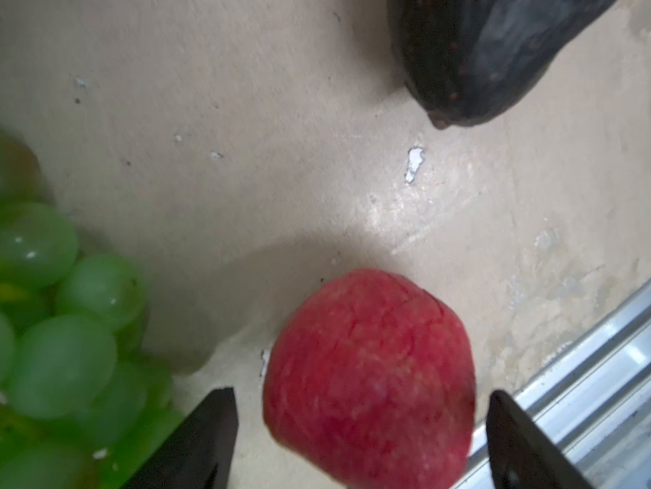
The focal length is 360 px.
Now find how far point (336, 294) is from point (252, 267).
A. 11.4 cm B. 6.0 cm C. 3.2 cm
C. 3.2 cm
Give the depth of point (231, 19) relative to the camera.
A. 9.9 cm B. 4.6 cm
A. 9.9 cm
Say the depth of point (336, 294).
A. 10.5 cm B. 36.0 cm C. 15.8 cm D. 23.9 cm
A. 10.5 cm
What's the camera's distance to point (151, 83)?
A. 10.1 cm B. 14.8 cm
A. 10.1 cm
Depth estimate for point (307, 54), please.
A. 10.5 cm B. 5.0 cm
A. 10.5 cm
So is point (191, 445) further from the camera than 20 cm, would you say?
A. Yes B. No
B. No
